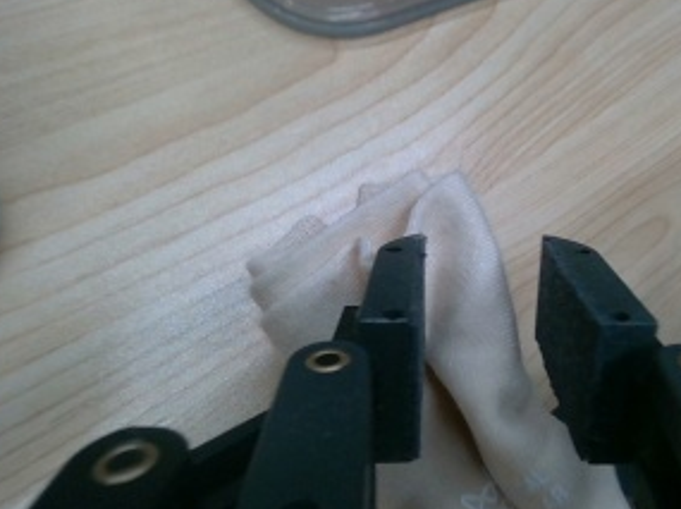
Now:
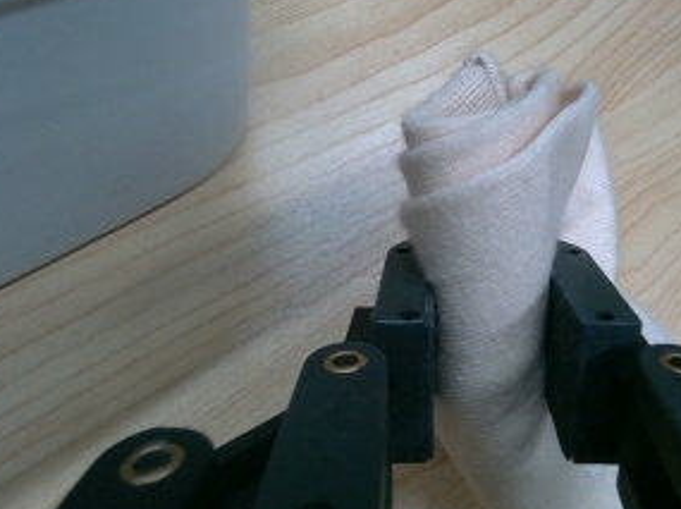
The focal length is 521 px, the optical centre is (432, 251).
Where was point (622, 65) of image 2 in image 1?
[500, 141]
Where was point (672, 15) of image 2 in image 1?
[563, 82]
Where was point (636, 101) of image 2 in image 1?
[515, 181]
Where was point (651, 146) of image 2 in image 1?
[530, 233]
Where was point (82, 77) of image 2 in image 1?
out of view
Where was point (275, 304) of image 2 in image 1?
[2, 480]
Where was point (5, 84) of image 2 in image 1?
out of view
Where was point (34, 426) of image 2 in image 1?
out of view
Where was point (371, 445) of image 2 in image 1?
on the gripper
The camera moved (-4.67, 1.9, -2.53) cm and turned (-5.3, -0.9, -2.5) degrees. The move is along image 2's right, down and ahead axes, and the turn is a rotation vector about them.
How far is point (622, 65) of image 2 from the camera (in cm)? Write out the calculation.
Match in image 1: (500, 141)
Lens distortion: small
Without the rotation = (500, 141) rotated by (5.3, 0.9, 2.5) degrees = (516, 93)
Shift in x = 516 − 622 = -106 px
Pixels from centre = 516 − 432 = 84 px
Depth = (focal length × move right − pixels from centre × move ahead) / shift = (521 × (-4.67) − 84 × (-2.53)) / (-106) = (-2433.07 − (-212.52)) / (-106) = -2220.55 / (-106) = 20.9 cm
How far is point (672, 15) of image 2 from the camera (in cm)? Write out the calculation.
Match in image 1: (563, 82)
Lens distortion: small
Without the rotation = (563, 82) rotated by (5.3, 0.9, 2.5) degrees = (585, 32)
Shift in x = 585 − 672 = -87 px
Pixels from centre = 585 − 432 = 153 px
Depth = (focal length × move right − pixels from centre × move ahead) / shift = (521 × (-4.67) − 153 × (-2.53)) / (-87) = (-2433.07 − (-387.09)) / (-87) = -2045.98 / (-87) = 23.5 cm
